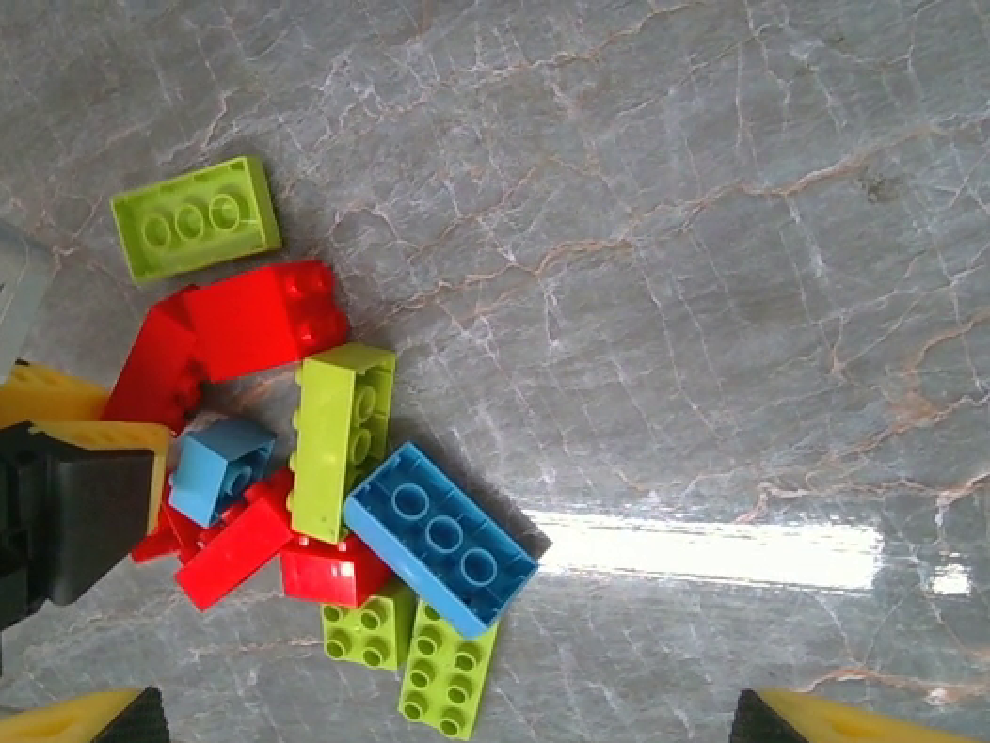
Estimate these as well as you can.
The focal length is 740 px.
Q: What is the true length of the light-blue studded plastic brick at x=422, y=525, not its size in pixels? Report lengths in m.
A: roughly 0.06 m
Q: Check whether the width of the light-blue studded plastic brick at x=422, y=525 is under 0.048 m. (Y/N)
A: Y
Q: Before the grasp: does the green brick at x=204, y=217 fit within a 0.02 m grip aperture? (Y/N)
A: N
